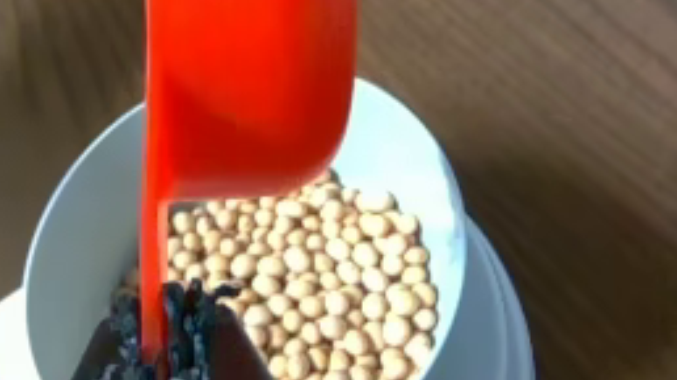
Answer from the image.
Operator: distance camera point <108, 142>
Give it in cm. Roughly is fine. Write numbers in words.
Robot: Twenty-five centimetres.
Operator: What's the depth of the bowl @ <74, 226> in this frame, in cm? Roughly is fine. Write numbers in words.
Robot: Twenty-five centimetres.
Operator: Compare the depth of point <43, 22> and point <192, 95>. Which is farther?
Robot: Point <43, 22>.
